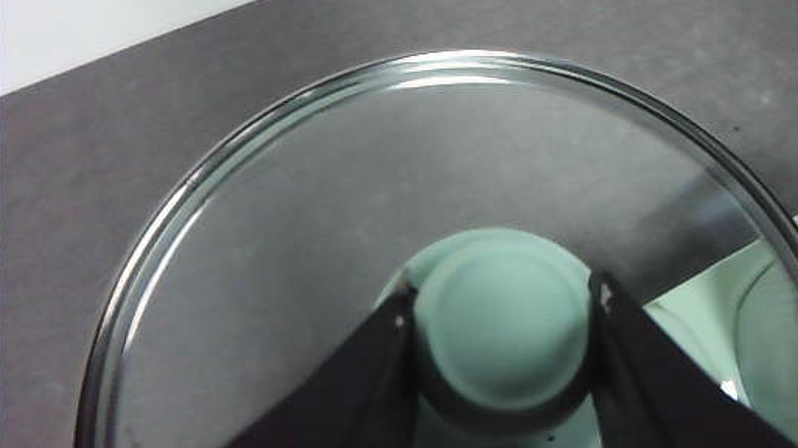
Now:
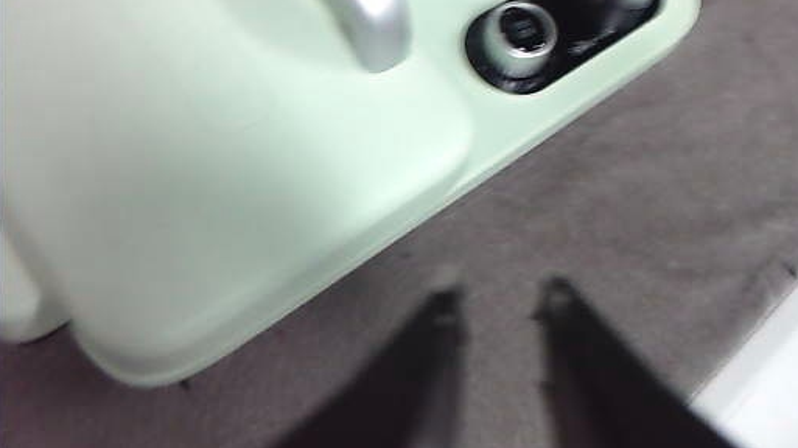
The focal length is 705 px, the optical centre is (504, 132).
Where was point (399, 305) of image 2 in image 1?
out of view
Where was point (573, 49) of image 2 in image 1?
out of view
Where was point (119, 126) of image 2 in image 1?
out of view
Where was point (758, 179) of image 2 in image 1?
out of view
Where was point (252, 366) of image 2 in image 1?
out of view
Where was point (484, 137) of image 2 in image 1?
out of view
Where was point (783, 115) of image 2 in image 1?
out of view
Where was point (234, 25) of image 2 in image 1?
out of view
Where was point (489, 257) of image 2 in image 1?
out of view
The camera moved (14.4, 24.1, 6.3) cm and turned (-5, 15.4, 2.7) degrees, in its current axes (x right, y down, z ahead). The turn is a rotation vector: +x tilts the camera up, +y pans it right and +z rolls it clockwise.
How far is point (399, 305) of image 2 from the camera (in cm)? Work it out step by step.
Match in image 1: out of view, so can't triangulate
Estimated depth ≈ 34.2 cm
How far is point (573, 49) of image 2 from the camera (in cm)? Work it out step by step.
Match in image 1: out of view, so can't triangulate
Estimated depth ≈ 35.8 cm
